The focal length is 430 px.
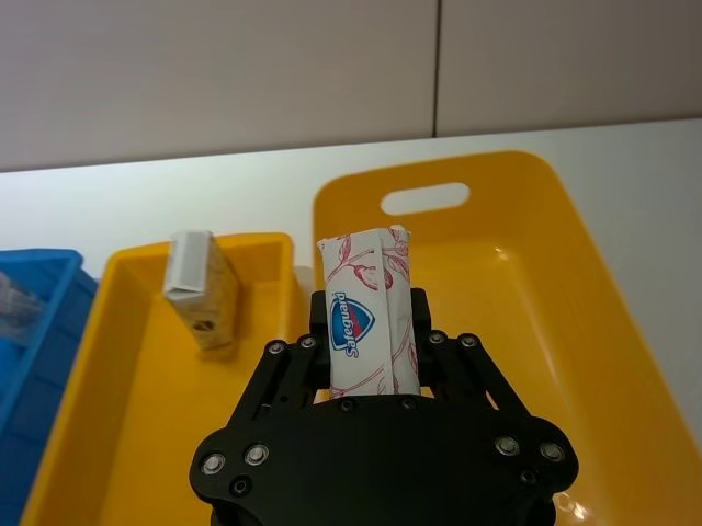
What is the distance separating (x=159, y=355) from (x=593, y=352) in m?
0.387

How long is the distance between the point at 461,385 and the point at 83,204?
1.882 feet

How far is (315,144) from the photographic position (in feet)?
1.896

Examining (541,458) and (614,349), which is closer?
(541,458)

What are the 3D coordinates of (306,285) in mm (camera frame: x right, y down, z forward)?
(-49, 25, 459)

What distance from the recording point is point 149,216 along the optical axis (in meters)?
0.531

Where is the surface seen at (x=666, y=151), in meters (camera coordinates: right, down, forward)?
(0.389, -0.136, 0.529)

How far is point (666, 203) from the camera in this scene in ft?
1.591

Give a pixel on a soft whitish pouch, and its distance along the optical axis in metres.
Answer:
(364, 318), 0.150 metres

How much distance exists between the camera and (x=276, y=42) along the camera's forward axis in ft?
1.479

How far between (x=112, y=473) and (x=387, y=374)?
34.0 centimetres

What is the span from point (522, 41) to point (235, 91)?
324mm

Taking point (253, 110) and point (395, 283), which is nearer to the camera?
point (395, 283)

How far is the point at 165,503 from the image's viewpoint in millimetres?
349

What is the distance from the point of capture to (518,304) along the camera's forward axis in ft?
1.394

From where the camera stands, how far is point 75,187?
1.879 ft

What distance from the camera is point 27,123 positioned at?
54.5cm

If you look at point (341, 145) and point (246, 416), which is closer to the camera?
point (246, 416)
